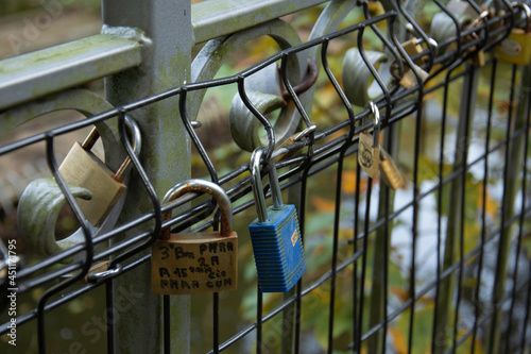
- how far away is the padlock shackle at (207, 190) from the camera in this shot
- about 56.6 cm
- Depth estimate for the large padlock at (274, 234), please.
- about 58.5 cm
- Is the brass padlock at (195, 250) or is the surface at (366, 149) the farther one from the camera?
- the surface at (366, 149)
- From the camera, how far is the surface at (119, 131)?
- about 54.9 cm
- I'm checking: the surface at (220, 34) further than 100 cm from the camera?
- no
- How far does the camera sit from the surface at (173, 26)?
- about 57.5 cm
